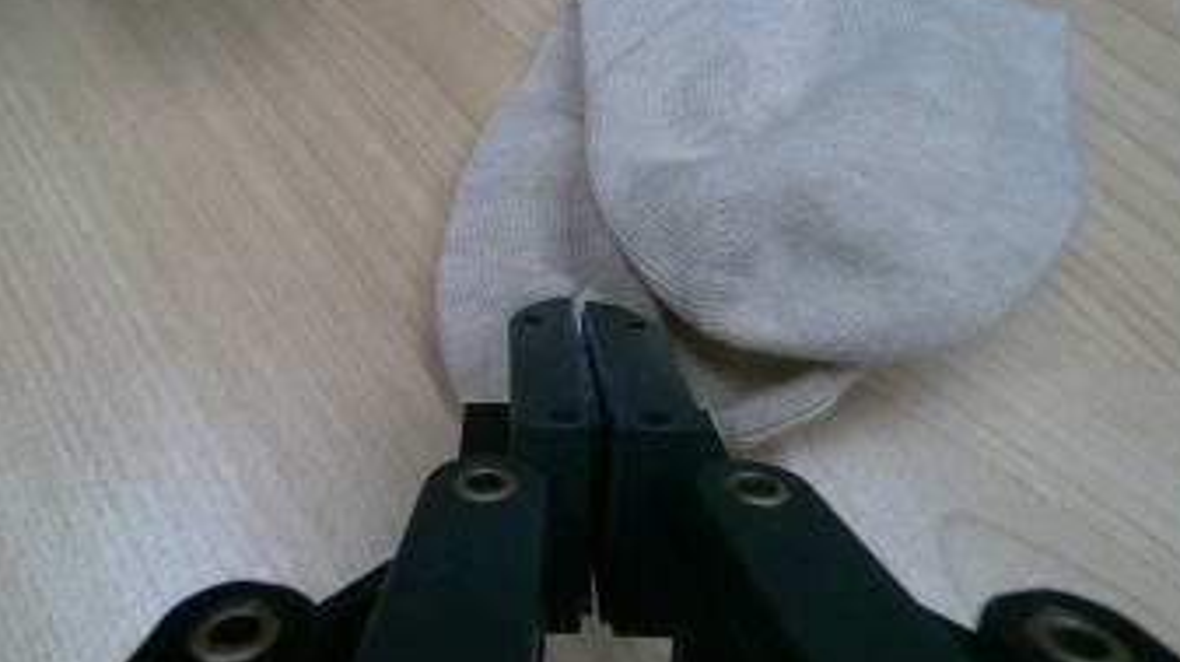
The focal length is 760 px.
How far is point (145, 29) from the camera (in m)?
0.156
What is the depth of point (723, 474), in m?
0.070
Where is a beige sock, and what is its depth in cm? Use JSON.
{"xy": [775, 166], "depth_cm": 9.2}
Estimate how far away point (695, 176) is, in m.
0.096
